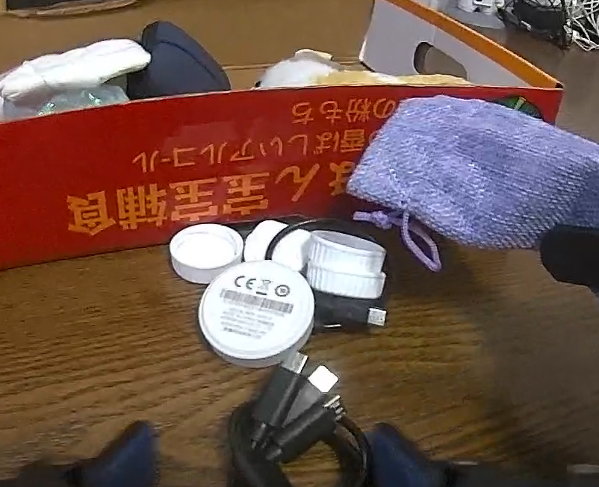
Which is closest to the camera between the surface at (52, 419) and the surface at (138, 308)?
the surface at (52, 419)

Work out how far the surface at (1, 243) is from the surface at (52, 419).
86 mm

Which is more close to camera, the surface at (70, 365) or the surface at (89, 289)?
the surface at (70, 365)

Estimate how far from the lens the surface at (287, 445) is.
151 mm

Would you say the surface at (469, 104) sits under 81 mm away from the camera?
no

